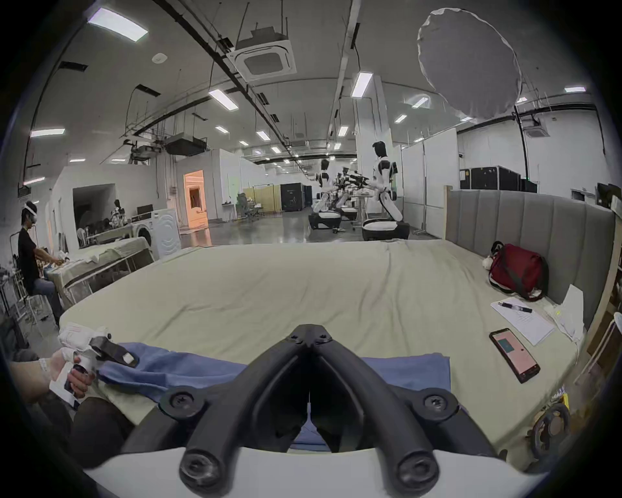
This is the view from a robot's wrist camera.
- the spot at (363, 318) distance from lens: 423 millimetres
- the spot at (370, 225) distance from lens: 2565 millimetres
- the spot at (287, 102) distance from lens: 6030 millimetres
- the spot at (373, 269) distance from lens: 701 millimetres
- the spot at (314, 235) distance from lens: 3670 millimetres
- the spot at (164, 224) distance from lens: 2204 millimetres
